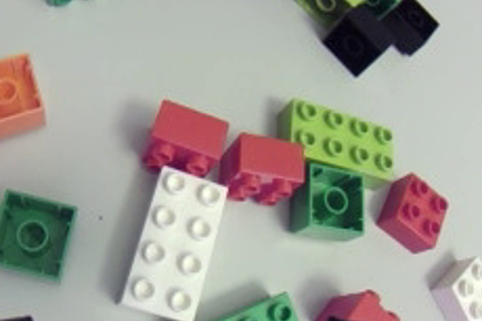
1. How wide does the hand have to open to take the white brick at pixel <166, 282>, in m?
~0.030 metres
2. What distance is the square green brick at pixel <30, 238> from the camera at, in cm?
~19.3 centimetres
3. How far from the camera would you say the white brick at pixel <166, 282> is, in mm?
~196 millimetres
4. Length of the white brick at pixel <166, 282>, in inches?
~2.4 inches
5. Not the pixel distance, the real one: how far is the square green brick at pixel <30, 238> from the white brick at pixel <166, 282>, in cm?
~6.0 centimetres
